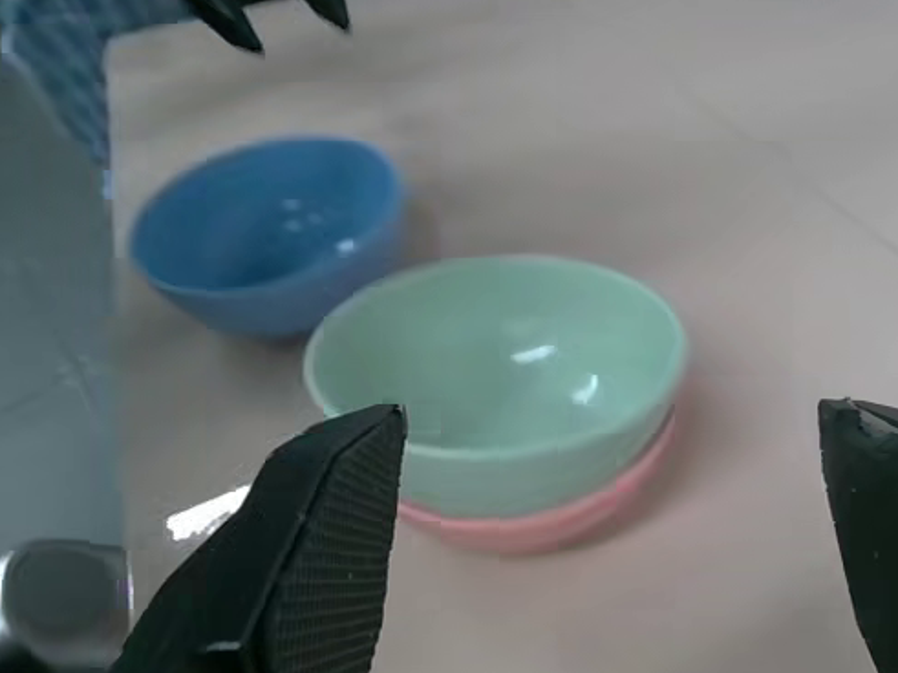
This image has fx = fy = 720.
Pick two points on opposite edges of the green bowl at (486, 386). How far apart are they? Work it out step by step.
Actual size: about 12.6 cm
Opposite edges: (308, 386), (677, 386)
Apparent size = 677 - 308 = 369 px
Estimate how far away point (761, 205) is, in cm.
42.0
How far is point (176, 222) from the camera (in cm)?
35.5
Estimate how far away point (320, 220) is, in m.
0.400
